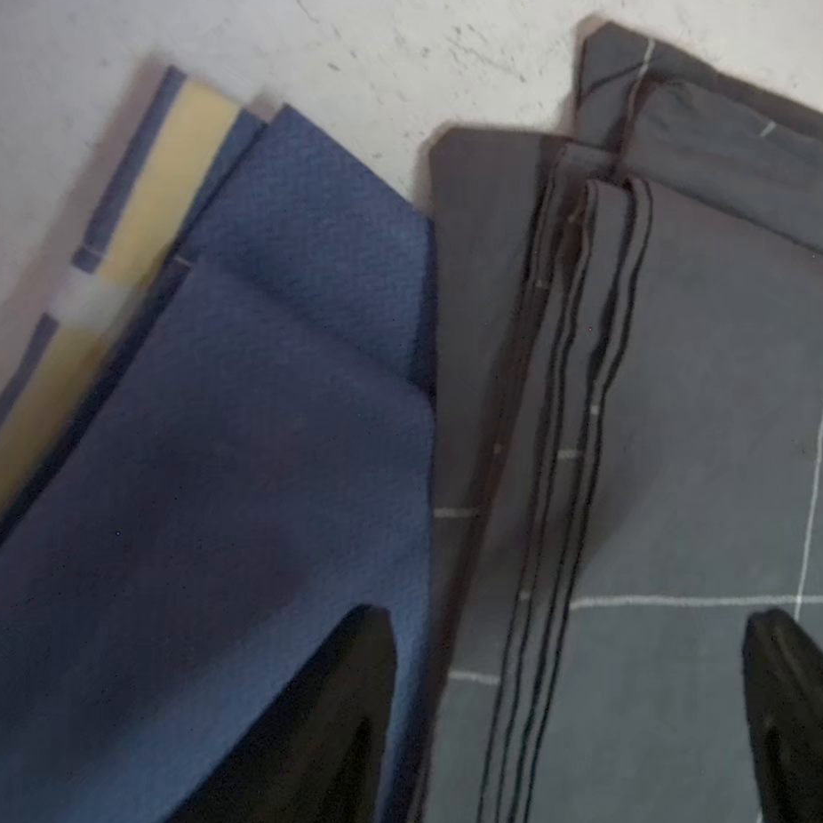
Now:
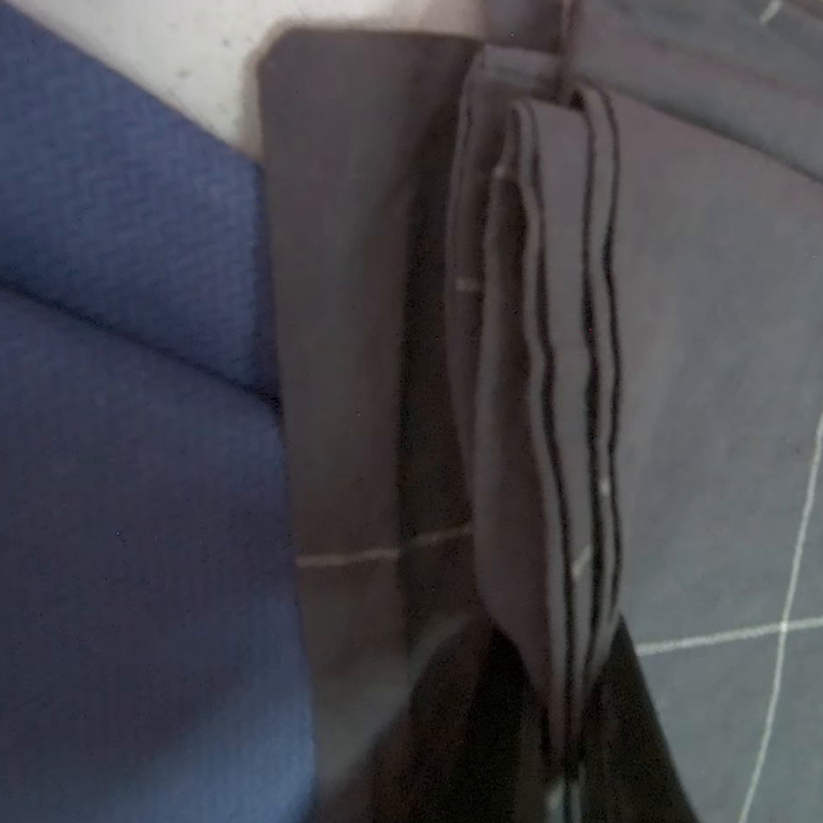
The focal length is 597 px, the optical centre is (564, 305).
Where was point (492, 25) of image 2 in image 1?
[579, 128]
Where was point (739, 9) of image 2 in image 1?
[744, 128]
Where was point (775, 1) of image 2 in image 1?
[771, 123]
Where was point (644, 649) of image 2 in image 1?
[692, 601]
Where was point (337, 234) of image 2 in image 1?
[470, 269]
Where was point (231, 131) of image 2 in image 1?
[407, 195]
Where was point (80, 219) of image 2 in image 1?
[303, 252]
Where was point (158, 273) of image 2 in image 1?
[348, 292]
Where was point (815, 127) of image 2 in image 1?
[809, 202]
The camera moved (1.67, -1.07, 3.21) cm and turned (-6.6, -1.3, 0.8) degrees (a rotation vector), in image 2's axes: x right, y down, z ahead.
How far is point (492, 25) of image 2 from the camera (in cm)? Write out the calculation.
In image 1: (579, 128)
Lens distortion: small, but non-square pixels can throw off triangulation
Estimated depth: about 8.9 cm
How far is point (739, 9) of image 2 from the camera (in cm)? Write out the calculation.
In image 1: (744, 128)
Lens distortion: small, but non-square pixels can throw off triangulation
Estimated depth: about 9.7 cm
